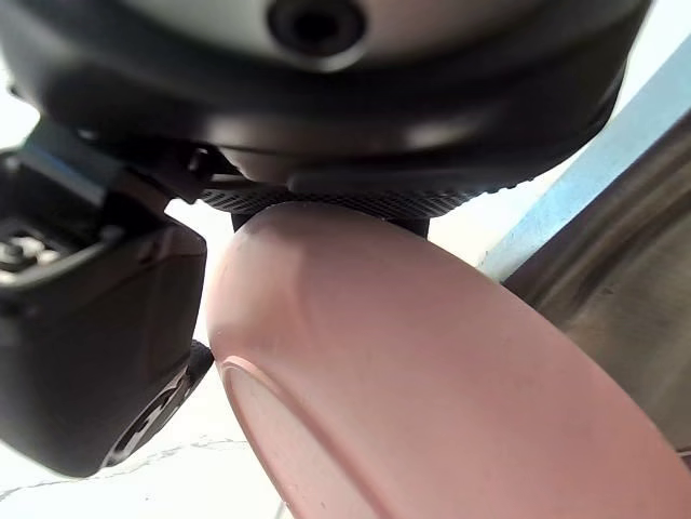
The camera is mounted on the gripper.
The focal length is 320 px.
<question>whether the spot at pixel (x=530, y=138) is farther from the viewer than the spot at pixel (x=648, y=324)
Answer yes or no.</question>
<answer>no</answer>
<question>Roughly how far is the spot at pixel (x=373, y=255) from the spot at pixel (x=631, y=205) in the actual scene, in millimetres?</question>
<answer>115 mm</answer>
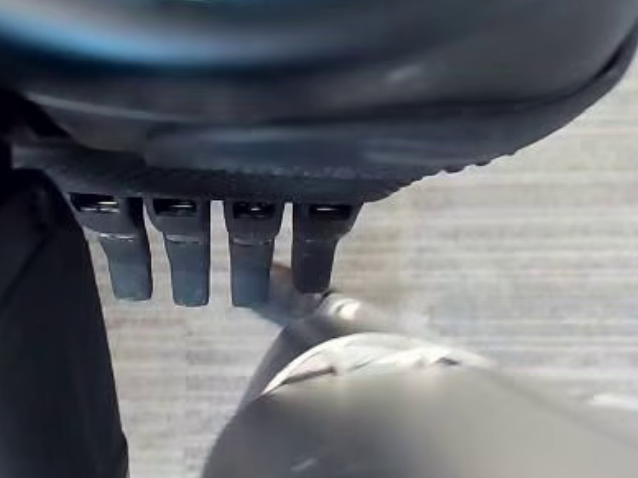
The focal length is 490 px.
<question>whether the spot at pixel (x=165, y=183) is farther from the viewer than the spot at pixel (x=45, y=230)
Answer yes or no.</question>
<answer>yes</answer>
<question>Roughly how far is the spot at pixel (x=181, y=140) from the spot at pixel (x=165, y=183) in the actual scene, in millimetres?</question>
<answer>26 mm</answer>
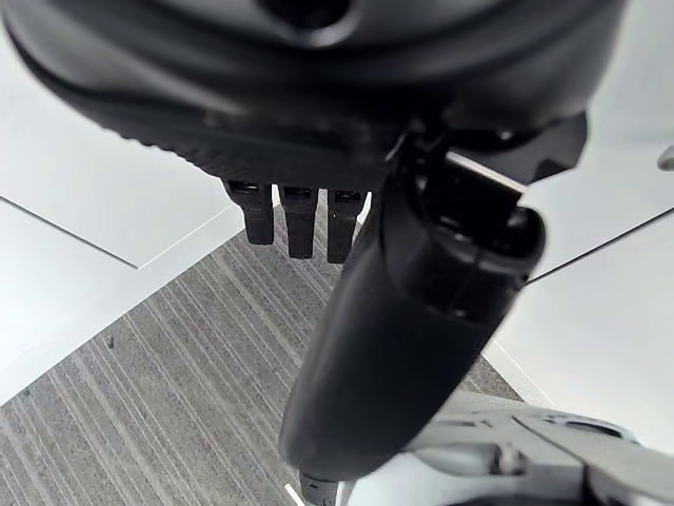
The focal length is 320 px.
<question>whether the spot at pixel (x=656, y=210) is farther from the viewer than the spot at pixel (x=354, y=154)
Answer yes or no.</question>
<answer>yes</answer>
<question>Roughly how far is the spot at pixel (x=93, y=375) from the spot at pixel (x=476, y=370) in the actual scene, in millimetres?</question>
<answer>722 mm</answer>
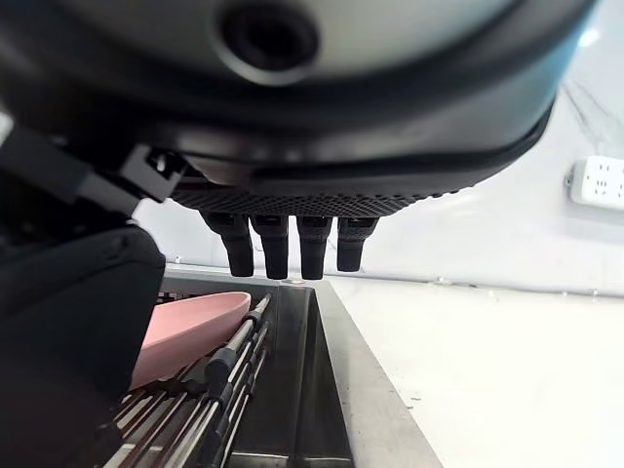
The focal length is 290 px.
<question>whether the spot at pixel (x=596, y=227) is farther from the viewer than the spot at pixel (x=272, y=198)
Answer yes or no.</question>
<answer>yes</answer>
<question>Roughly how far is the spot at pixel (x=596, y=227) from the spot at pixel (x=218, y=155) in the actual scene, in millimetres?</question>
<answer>702 mm</answer>
